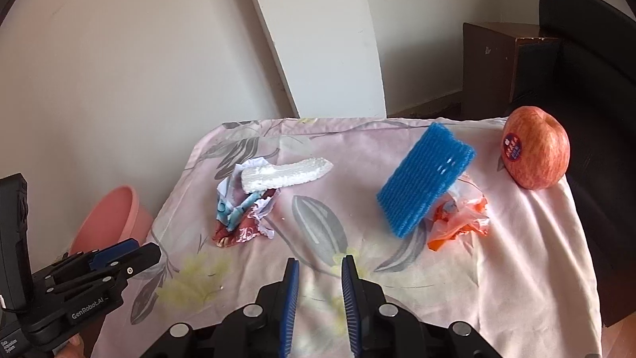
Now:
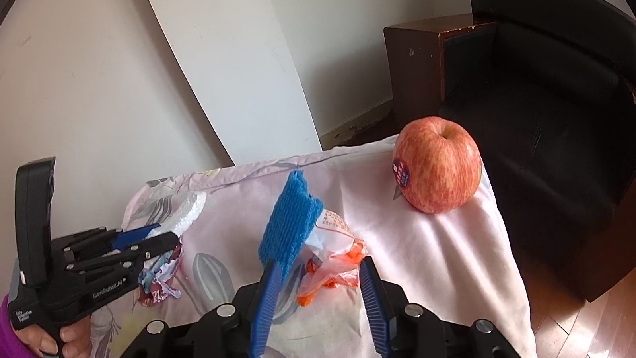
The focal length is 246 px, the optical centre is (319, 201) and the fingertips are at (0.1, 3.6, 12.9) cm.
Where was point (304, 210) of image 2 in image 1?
[458, 154]
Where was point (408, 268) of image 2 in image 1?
[512, 231]
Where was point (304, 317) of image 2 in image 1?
[424, 265]
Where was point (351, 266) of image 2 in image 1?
[482, 216]
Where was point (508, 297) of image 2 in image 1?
[585, 267]
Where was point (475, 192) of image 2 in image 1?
[561, 178]
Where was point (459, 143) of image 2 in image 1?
[559, 132]
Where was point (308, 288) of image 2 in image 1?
[444, 232]
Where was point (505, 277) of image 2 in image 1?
[581, 250]
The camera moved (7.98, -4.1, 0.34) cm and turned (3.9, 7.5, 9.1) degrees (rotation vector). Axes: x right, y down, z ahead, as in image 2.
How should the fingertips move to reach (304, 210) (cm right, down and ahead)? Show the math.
In image 1: (458, 154)
Lens distortion: too large to triangulate
Estimated depth: about 15.7 cm
Right of the camera = (x - centre x) * depth / focal length = (304 - 319) * 15.7 / 246 = -1.0 cm
Down from the camera = (y - centre y) * depth / focal length = (210 - 201) * 15.7 / 246 = 0.6 cm
From the fingertips = (right, down, depth) - fingertips = (-1.0, 0.6, 15.7) - (0.1, 3.6, 12.9) = (-1.1, -3.0, 2.8) cm
Would closing now pinch that exact spot? no
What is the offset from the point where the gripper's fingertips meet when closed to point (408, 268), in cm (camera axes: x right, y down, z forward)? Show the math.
In image 1: (512, 231)
Lens distortion: too large to triangulate
Estimated depth: about 18.1 cm
Right of the camera: about 7.1 cm
Down from the camera: about 5.3 cm
From the fingertips = (right, down, depth) - fingertips = (7.1, 5.3, 18.1) - (0.1, 3.6, 12.9) = (7.0, 1.7, 5.2) cm
Would closing now pinch that exact spot? no
